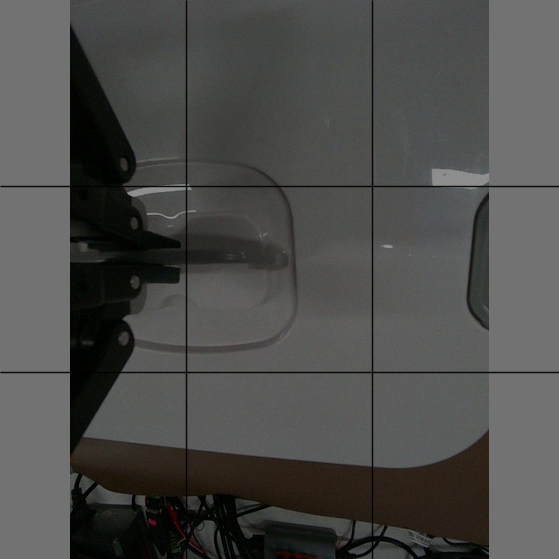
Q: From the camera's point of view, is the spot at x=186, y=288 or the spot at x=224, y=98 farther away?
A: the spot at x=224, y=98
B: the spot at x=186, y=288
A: B
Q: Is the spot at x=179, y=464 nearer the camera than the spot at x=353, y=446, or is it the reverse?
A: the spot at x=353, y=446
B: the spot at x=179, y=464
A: A
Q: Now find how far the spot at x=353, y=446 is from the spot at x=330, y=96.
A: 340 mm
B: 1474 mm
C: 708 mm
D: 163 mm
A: D
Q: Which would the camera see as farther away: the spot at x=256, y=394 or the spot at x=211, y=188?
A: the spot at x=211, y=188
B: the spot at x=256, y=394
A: B
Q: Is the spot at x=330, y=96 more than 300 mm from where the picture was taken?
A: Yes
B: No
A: B
